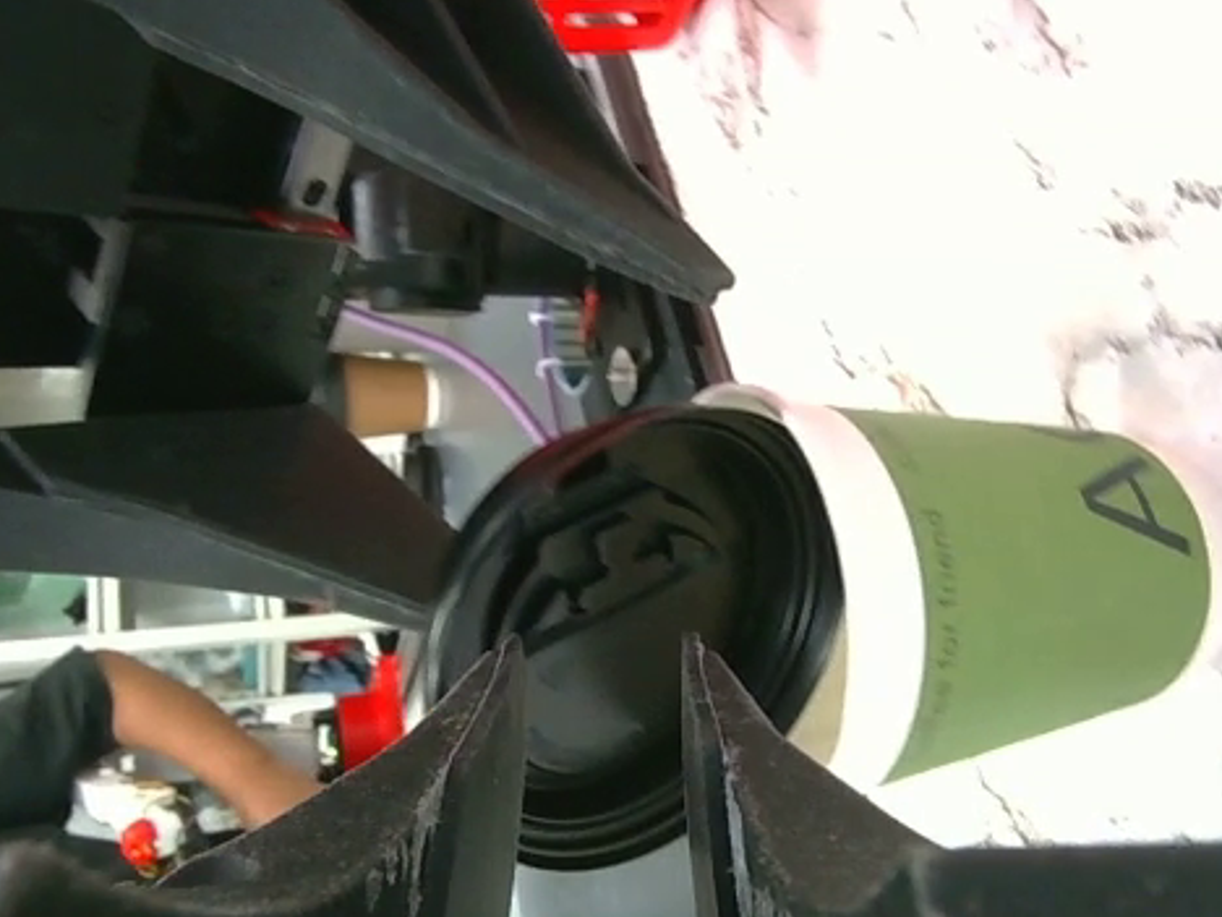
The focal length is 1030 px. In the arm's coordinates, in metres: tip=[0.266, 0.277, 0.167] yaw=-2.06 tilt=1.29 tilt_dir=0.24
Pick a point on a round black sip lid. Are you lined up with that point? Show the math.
Round black sip lid: pixel (651, 529)
Spot straight below the gripper: (877, 650)
Gap right in the picture ≈ -0.017 m
Gap up in the picture ≈ 0.021 m
Picture right, in the arm's axes = (cos(yaw), sin(yaw)) = (cos(-2.06), sin(-2.06)) = (-0.470, -0.883)
Picture up, in the arm's axes = (-sin(yaw), cos(yaw)) = (0.883, -0.470)
Move = gap right · picture right + gap up · picture up = -0.017 · (-0.470, -0.883) + 0.021 · (0.883, -0.470) = (0.027, 0.005) m
New position = tip + move = (0.266, 0.277) + (0.027, 0.005) = (0.293, 0.282) m
Distance to move = √(0.027² + 0.005²) = 0.027 m
Lined up (within 0.02 m)? 0.027 ≥ 0.02, so no
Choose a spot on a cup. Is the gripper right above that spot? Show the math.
Cup: pixel (1040, 576)
Spot straight below the gripper: (877, 650)
Gap right in the picture ≈ -0.007 m (measured parallel to the ground, though from here the point appears right of the landing spot)
Gap up in the picture ≈ 0.010 m
Picture right, in the arm's axes = (cos(yaw), sin(yaw)) = (cos(-2.06), sin(-2.06)) = (-0.470, -0.883)
Picture up, in the arm's axes = (-sin(yaw), cos(yaw)) = (0.883, -0.470)
Move = gap right · picture right + gap up · picture up = -0.007 · (-0.470, -0.883) + 0.010 · (0.883, -0.470) = (0.012, 0.001) m
New position = tip + move = (0.266, 0.277) + (0.012, 0.001) = (0.278, 0.278) m
Distance to move = √(0.012² + 0.001²) = 0.012 m
Lined up (within 0.02 m)? 0.012 < 0.02, so yes
